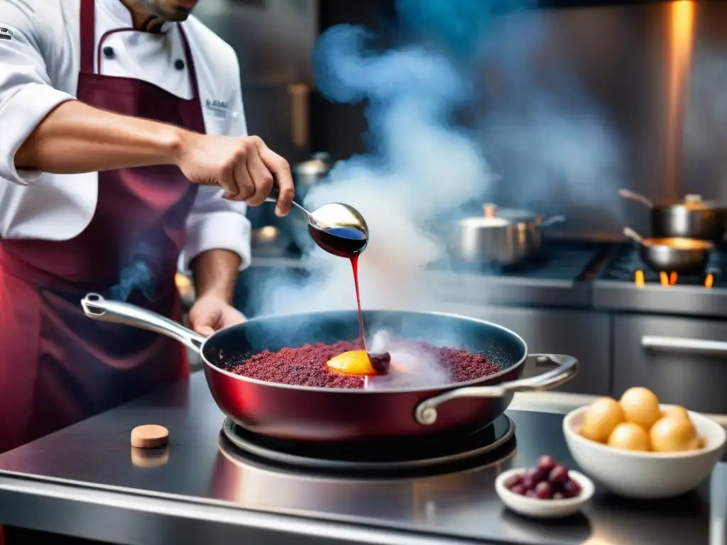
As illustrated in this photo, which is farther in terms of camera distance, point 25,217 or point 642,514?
point 25,217

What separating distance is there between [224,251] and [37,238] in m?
0.44

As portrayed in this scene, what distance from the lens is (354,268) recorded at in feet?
4.83

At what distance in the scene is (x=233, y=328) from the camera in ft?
4.73

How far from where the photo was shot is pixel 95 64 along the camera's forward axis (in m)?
1.66

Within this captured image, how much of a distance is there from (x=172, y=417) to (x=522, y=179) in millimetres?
2276

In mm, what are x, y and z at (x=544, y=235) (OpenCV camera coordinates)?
(718, -148, 3354)

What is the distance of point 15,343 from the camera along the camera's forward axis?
1.63 meters

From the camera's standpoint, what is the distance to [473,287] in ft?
8.70

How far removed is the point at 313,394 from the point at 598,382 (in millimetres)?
1683

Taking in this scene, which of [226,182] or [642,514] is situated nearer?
[642,514]

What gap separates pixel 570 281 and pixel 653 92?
102cm

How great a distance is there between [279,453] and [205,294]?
0.71 m

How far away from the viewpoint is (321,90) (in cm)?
358

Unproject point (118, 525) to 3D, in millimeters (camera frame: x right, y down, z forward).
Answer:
(-305, 316, 1057)

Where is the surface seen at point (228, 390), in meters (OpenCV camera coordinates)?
(-0.18, 0.16, 1.14)

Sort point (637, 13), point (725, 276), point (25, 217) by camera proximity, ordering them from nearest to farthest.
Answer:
point (25, 217), point (725, 276), point (637, 13)

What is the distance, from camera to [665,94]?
3.13 metres

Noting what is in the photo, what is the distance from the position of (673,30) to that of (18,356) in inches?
99.9

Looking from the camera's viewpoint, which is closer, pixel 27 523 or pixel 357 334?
pixel 27 523

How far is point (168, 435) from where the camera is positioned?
1.24 meters

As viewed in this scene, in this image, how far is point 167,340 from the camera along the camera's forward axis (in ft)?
6.02

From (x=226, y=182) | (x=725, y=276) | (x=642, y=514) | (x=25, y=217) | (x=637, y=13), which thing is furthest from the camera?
(x=637, y=13)
